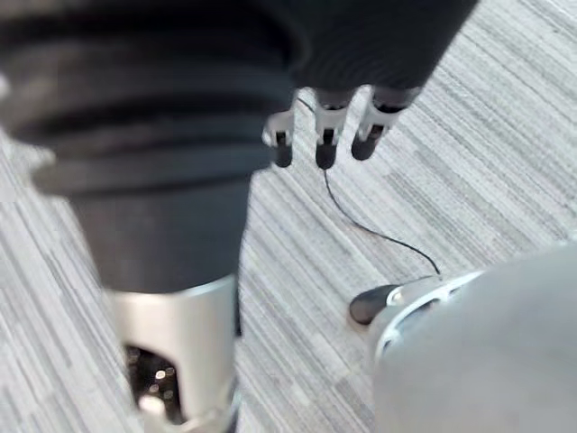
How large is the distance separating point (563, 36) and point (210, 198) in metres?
0.77

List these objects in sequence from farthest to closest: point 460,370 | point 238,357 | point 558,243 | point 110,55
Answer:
point 238,357 > point 558,243 > point 460,370 > point 110,55

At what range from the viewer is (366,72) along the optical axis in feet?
0.21

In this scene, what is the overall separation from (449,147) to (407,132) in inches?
3.35

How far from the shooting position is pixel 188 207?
8.3 cm

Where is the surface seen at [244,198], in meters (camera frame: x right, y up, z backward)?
(-0.009, 0.008, -0.069)

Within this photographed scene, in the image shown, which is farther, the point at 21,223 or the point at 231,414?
the point at 21,223

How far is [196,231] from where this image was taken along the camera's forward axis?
8.8cm

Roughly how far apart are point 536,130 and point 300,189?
0.45 meters

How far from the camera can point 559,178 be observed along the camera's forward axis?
0.47m

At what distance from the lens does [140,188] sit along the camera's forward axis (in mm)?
77

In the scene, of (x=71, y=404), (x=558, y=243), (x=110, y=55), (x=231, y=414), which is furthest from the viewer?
(x=71, y=404)

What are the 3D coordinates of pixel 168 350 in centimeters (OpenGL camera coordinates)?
(-4.2, -4.5, -10.0)

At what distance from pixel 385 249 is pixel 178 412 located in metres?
0.51

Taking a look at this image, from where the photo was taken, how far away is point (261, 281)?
2.032 feet

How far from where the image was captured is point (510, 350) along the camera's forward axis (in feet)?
0.47

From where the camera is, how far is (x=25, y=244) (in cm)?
87.1

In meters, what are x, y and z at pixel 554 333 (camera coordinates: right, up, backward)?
(0.134, -0.051, -0.130)

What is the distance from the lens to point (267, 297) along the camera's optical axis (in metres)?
0.61

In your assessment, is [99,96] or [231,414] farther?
[231,414]

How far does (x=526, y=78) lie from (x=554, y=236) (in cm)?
30.2

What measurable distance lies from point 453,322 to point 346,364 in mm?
409

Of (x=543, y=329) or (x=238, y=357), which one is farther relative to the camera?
(x=238, y=357)
